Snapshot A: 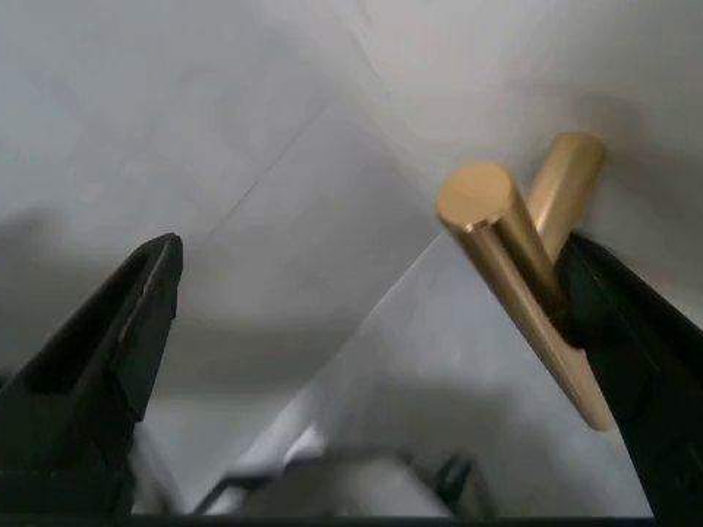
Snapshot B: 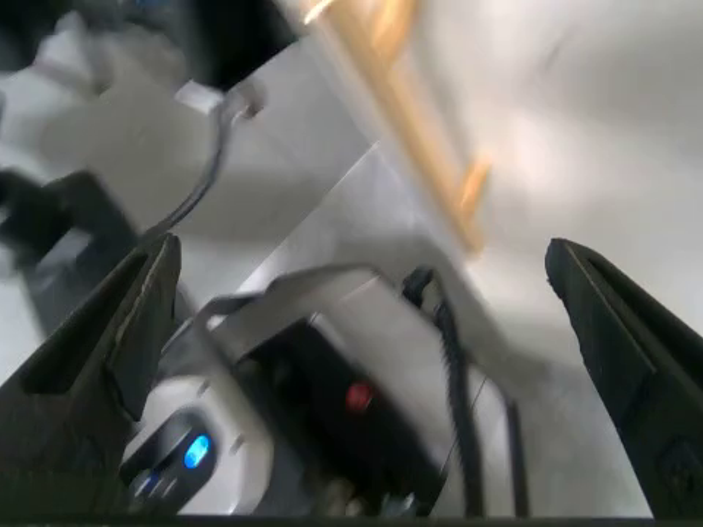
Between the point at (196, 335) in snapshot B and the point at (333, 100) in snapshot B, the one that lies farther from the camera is the point at (333, 100) in snapshot B.
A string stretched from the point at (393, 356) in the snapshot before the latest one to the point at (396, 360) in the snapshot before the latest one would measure 1 centimeter.
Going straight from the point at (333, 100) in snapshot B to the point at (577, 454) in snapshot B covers 65 centimeters.
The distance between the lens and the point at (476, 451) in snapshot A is 71 centimeters.
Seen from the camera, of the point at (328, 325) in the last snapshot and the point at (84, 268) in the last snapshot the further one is the point at (328, 325) in the last snapshot.
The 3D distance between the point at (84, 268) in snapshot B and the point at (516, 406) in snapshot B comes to 64 centimeters.
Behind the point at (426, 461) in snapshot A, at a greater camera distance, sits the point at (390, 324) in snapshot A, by 13 centimeters.
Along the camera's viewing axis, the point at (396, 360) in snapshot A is 85 centimeters out.
